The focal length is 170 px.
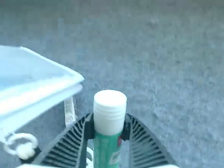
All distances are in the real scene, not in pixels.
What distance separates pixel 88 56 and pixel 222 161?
281 millimetres

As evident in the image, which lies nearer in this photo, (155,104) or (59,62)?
(155,104)

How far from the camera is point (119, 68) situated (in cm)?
31.9

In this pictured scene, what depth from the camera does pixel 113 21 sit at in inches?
15.47

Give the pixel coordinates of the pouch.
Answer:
(26, 81)

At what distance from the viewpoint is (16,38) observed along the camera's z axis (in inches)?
17.34

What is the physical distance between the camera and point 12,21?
1.602 ft

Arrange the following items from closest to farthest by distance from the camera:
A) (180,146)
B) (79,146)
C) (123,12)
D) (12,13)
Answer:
(79,146)
(180,146)
(123,12)
(12,13)

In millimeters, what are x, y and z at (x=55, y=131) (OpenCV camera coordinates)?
(-91, 78, 281)

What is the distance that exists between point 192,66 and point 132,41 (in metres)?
0.13

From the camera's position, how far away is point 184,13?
1.172 ft

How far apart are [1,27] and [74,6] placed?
0.703 feet

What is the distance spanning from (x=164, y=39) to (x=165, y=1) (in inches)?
4.57

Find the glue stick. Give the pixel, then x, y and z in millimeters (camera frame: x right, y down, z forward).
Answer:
(109,112), at (-1, 18, 109)

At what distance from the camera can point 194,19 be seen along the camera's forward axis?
1.123 ft

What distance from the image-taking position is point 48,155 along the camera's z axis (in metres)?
0.09

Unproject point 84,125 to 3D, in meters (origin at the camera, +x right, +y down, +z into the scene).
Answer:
(-0.018, 0.027, 0.113)

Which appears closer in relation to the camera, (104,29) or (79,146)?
(79,146)

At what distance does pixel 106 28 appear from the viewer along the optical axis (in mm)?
385
